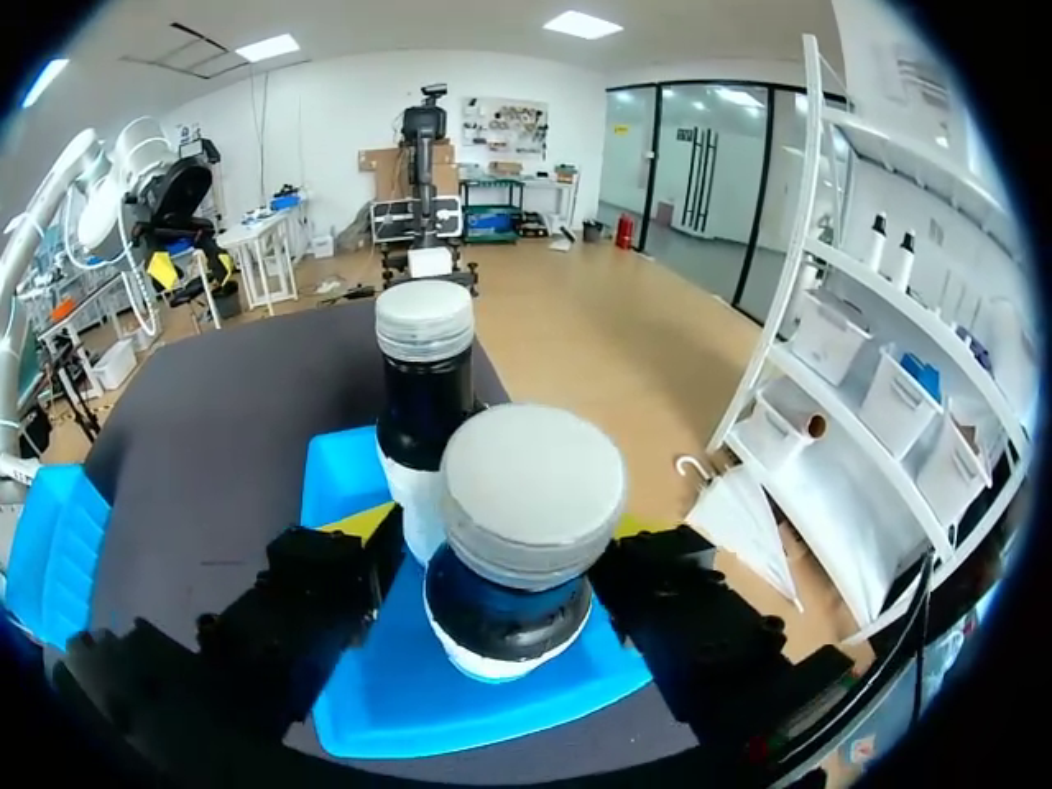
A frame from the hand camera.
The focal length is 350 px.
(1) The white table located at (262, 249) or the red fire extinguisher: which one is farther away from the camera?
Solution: The red fire extinguisher.
